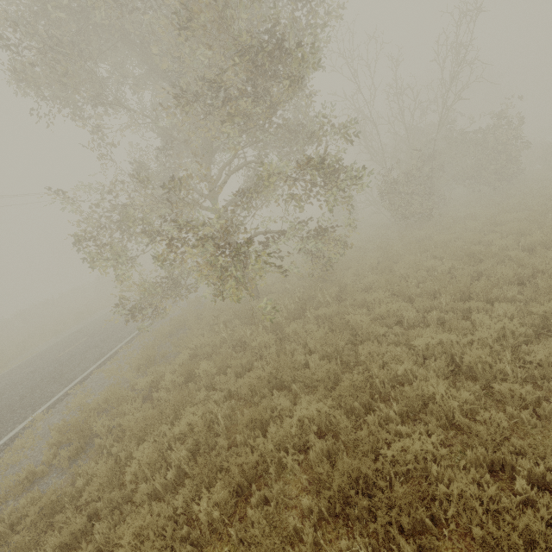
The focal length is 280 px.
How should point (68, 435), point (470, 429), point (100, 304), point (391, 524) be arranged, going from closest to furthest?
point (391, 524)
point (470, 429)
point (68, 435)
point (100, 304)

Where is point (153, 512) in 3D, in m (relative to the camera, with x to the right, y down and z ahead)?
(-1.85, 3.59, 4.18)

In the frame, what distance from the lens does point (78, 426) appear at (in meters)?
6.50

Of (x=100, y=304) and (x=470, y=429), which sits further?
(x=100, y=304)

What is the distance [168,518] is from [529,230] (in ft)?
42.5

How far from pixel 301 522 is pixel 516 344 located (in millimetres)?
5055

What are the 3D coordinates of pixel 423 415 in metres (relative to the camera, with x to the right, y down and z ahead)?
(2.35, 2.23, 4.41)

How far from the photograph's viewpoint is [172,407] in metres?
6.52

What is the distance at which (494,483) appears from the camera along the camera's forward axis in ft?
11.4

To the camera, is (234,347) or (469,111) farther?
(469,111)

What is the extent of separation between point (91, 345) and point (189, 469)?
11.3 metres

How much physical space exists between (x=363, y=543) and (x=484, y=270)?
27.2ft

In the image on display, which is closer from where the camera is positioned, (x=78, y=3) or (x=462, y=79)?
(x=78, y=3)

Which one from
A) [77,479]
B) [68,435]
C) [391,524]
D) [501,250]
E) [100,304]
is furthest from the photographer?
[100,304]

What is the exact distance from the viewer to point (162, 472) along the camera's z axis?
16.0 feet

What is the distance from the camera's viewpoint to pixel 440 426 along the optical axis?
4.32 metres

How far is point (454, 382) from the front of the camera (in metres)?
5.16

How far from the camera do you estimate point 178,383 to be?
7.68m

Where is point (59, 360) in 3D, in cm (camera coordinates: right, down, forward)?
(-987, 383, 1256)

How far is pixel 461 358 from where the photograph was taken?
544 cm

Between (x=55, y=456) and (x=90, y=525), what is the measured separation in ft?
9.42

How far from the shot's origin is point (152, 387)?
8.31 metres

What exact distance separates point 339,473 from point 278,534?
1188 mm
